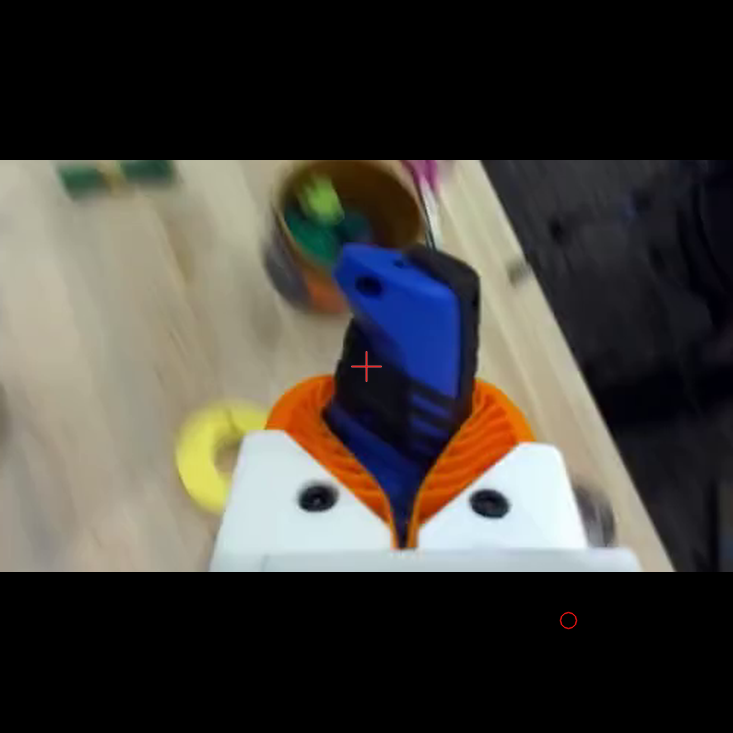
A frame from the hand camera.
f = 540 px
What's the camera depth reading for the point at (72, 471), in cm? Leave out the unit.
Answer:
42.1
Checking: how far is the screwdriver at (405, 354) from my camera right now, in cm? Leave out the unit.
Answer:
15.2
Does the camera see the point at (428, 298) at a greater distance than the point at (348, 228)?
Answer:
no
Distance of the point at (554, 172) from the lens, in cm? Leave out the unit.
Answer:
212.5
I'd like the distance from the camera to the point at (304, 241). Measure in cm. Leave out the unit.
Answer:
49.9
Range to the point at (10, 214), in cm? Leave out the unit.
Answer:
45.3
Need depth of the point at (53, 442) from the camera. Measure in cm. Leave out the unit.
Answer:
42.1
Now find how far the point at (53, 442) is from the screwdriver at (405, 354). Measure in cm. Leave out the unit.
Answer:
37.3
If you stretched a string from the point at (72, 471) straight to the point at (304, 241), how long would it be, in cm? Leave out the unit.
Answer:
27.0
